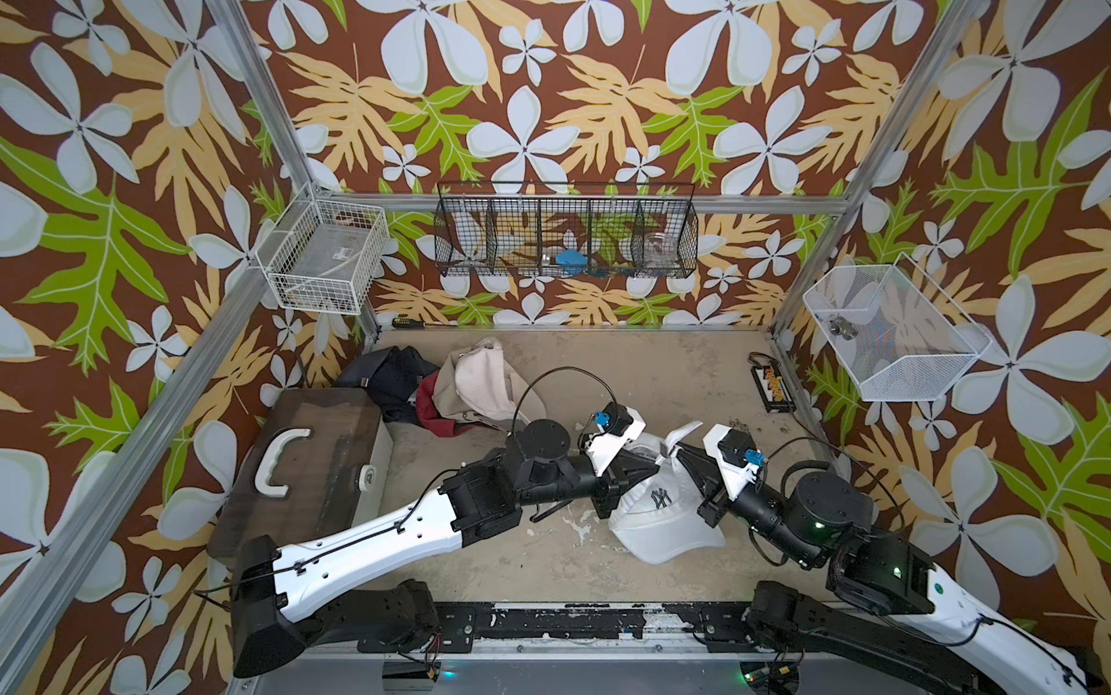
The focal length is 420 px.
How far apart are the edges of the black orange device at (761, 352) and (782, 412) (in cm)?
19.0
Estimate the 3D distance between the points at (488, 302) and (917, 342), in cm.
96.7
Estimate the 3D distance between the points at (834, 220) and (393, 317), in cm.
116.5
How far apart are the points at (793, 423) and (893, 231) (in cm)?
45.6
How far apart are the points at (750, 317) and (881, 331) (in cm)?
41.1
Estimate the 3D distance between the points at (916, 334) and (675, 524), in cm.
56.7
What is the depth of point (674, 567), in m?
0.83
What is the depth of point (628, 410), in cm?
53.7
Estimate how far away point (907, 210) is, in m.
0.82
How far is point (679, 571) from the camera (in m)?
0.83
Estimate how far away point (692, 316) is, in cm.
125.0
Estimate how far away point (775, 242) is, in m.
1.05
